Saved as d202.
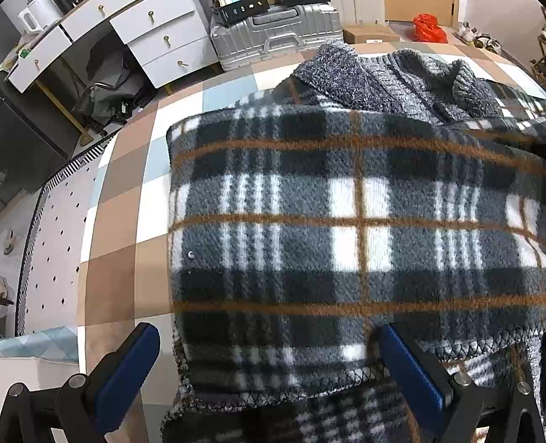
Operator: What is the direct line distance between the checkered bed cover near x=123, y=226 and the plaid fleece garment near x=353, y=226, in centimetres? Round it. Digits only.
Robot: 18
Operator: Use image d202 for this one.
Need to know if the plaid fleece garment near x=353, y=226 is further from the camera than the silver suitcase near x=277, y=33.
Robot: No.
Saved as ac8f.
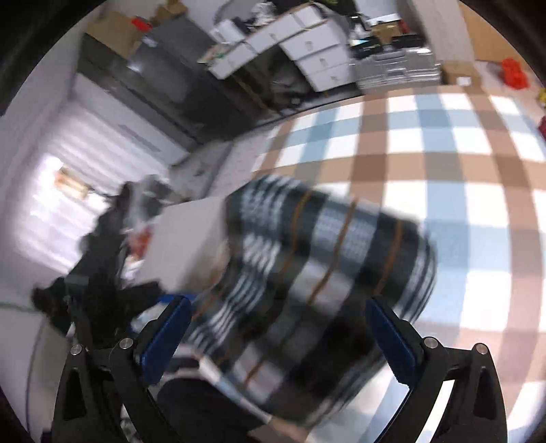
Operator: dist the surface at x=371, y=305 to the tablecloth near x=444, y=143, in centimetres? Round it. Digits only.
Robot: 29
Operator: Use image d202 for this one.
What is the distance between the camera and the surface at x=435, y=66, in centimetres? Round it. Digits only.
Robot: 17
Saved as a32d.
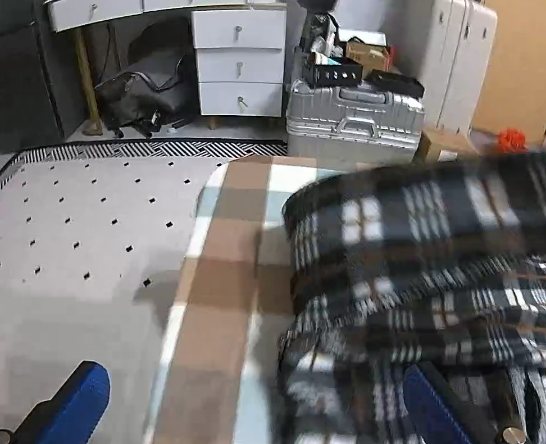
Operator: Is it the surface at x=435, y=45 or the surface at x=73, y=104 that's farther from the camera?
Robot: surface at x=73, y=104
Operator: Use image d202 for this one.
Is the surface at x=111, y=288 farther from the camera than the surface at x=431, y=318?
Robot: Yes.
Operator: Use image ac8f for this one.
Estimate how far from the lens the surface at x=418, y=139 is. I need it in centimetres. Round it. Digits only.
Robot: 25
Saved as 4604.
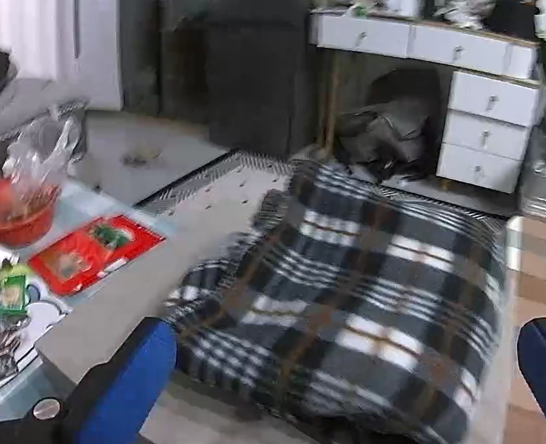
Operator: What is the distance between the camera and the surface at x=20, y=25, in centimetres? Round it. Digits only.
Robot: 192
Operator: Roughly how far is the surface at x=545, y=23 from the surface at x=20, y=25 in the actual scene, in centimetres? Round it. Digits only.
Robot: 283
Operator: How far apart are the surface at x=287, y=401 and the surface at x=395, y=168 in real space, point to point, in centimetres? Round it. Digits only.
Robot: 151
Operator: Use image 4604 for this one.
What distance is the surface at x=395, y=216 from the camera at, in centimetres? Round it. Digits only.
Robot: 25
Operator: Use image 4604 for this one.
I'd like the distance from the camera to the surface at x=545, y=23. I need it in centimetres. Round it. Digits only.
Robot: 128
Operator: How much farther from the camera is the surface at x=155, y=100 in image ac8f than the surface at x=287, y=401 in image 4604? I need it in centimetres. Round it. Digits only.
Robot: 132
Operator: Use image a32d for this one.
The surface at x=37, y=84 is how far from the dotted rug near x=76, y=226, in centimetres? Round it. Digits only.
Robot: 73
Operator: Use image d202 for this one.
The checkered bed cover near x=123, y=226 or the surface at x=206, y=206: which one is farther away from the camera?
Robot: checkered bed cover near x=123, y=226
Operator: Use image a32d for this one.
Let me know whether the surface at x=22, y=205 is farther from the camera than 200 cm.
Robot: No.
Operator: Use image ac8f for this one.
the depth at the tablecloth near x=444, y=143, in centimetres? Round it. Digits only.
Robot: 22
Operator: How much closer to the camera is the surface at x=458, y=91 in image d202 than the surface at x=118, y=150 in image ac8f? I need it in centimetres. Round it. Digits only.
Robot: 188
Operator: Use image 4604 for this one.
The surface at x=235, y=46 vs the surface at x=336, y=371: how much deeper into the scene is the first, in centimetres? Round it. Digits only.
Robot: 142
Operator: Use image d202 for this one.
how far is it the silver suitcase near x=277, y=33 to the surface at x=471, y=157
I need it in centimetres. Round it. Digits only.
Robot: 88
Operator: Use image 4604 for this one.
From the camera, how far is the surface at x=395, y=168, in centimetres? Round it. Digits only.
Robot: 157
